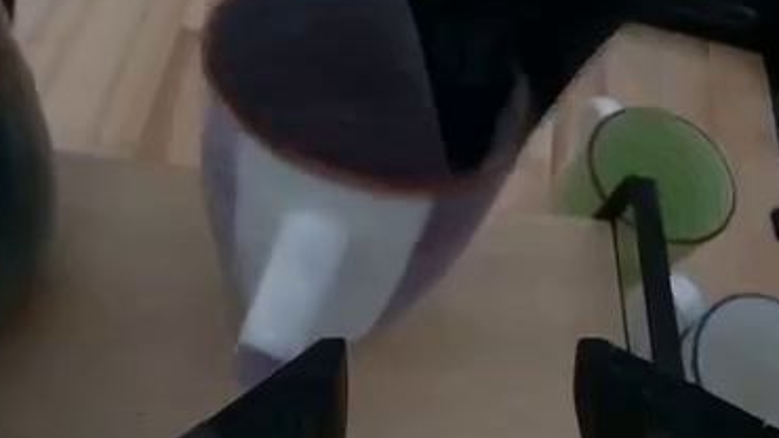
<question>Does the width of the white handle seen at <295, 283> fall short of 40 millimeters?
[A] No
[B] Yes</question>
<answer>[B]</answer>
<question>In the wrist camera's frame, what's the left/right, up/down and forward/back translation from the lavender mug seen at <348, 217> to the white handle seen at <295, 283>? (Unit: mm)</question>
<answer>left by 12 millimeters, down by 14 millimeters and forward by 4 millimeters</answer>
